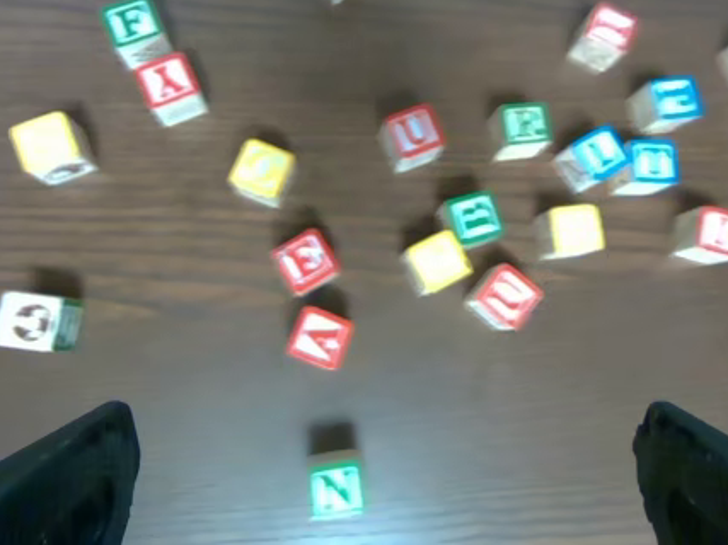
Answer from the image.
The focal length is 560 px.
Question: Suppose this photo were printed on window glass so it reads correctly from indoors. Seen from indoors, is the yellow-topped cube at (437, 261) to the right or left of the butterfly cube at (130, 17)?
Answer: right

Question: Which side of the butterfly cube at (130, 17) needs a block so the red-bordered cube at (307, 264) can't slide sideways into it, right or left, from the camera's view?
Answer: right

Question: Which side of the yellow-topped cube at (437, 261) would I tap, right or left as seen in the image, to move it closer to the red-bordered cube at (307, 264)?
Answer: right

